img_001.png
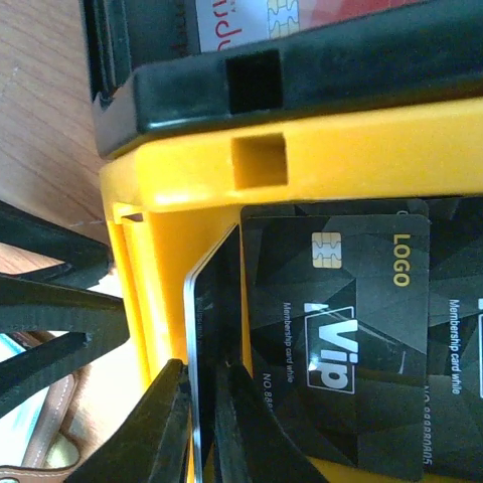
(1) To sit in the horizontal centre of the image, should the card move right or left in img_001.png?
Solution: left
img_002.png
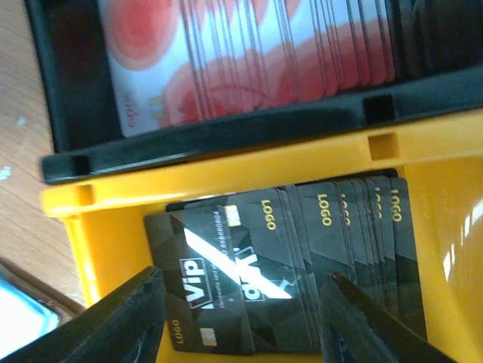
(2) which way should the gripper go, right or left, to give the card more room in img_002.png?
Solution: left
